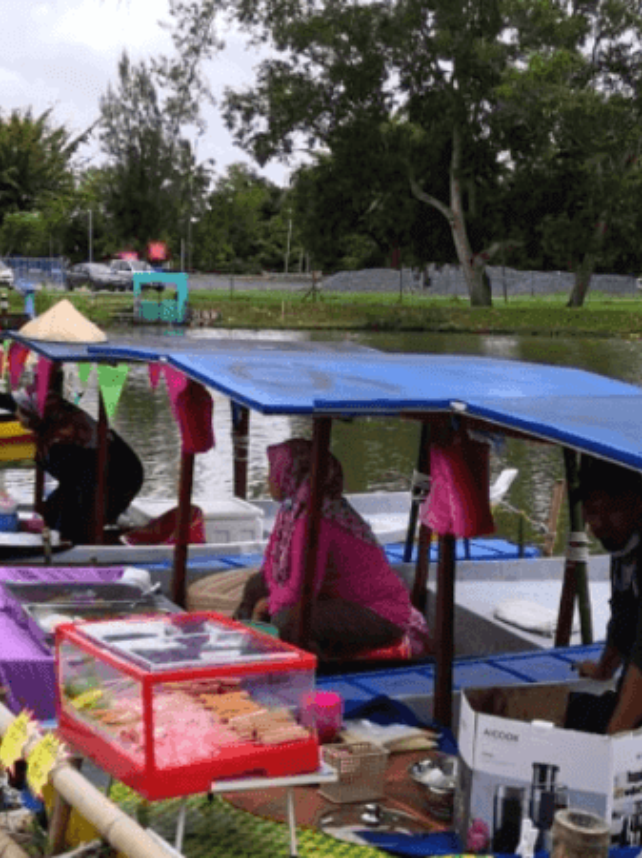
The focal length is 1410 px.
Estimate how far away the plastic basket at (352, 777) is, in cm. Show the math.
Opposite edges: (322, 757), (389, 757)
Actual size ≈ 24.5 cm
Size in the image = 389 - 322 = 67 px
Depth = focal length · actual size / size in the image = 1410 · 24.5 / 67 = 515.6 cm
